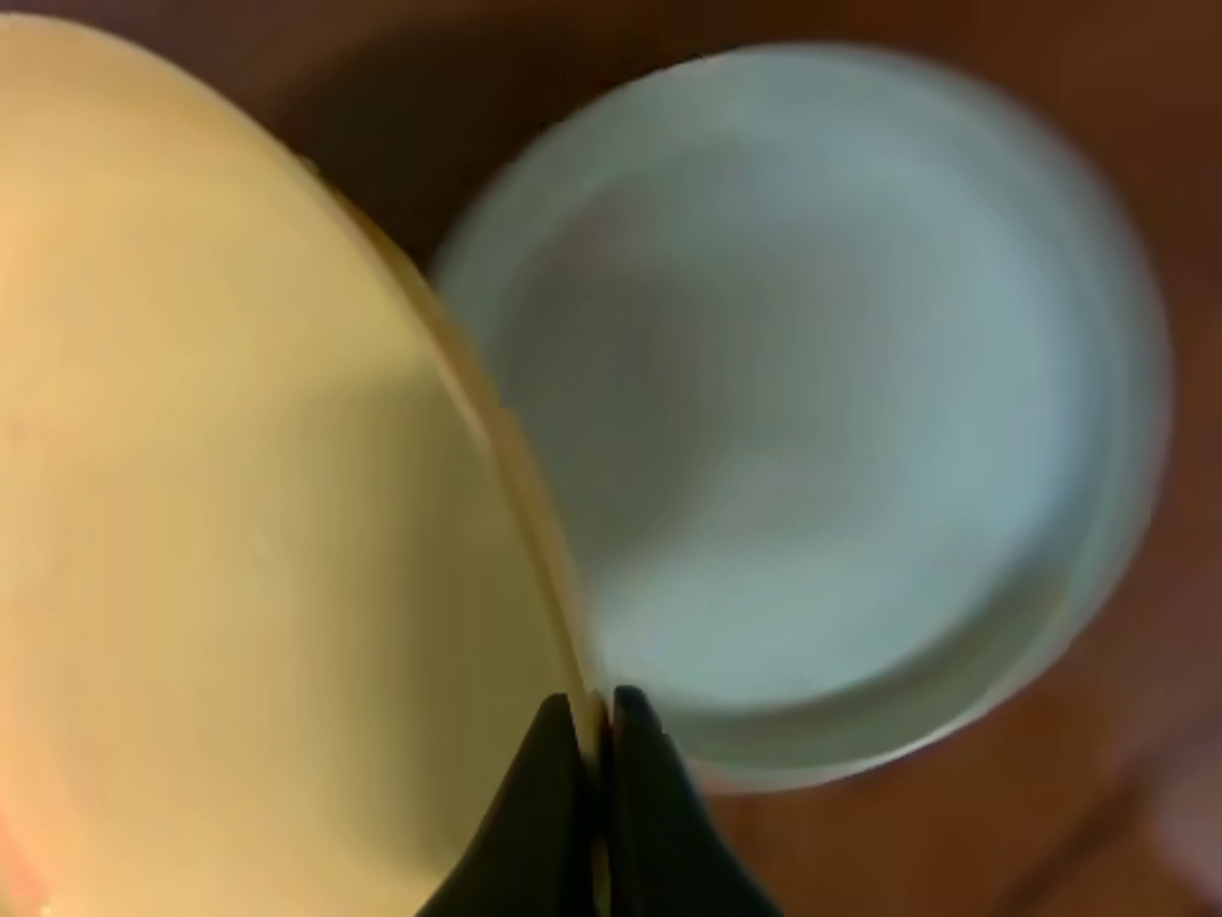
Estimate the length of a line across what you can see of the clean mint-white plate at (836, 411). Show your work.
Actual size ≈ 18.0 cm
Edges: (701, 58), (980, 714)
Apparent size = √((980 − 701)² + (714 − 58)²) = 713 px
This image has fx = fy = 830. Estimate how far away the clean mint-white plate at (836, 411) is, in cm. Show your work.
Depth = focal length × actual size ÷ apparent size = 830 × 18.0 ÷ 713 = 21.0 cm
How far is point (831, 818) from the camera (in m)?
0.198
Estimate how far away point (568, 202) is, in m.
0.242
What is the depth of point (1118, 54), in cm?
19.2
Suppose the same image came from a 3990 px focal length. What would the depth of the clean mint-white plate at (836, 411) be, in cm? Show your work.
Depth = focal length × actual size ÷ apparent size = 3990 × 18.0 ÷ 713 = 100.7 cm
